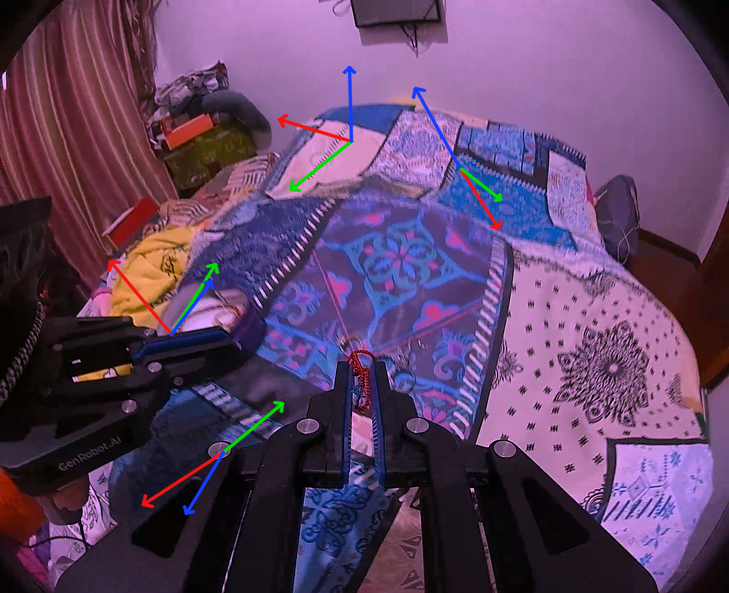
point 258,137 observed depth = 155 cm
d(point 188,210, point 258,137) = 106 cm
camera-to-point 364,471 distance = 15 cm
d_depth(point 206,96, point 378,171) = 56 cm
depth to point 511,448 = 6 cm
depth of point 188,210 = 82 cm
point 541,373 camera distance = 18 cm
